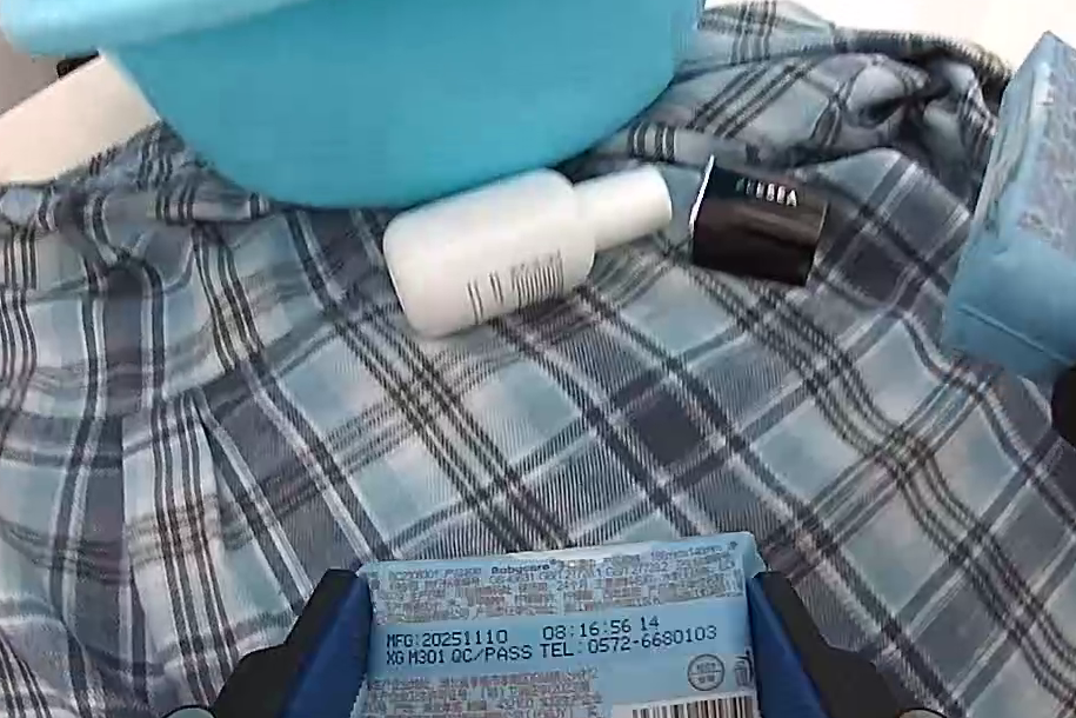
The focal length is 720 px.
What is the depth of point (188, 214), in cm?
25.7
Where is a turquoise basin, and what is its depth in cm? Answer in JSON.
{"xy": [381, 106], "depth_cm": 18.5}
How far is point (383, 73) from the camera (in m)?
0.172
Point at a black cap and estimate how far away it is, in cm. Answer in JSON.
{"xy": [757, 230], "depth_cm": 21.3}
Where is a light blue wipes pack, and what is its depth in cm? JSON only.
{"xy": [557, 665], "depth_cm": 10.7}
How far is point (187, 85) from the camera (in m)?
0.176
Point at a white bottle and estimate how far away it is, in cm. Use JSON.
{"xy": [510, 259], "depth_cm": 20.6}
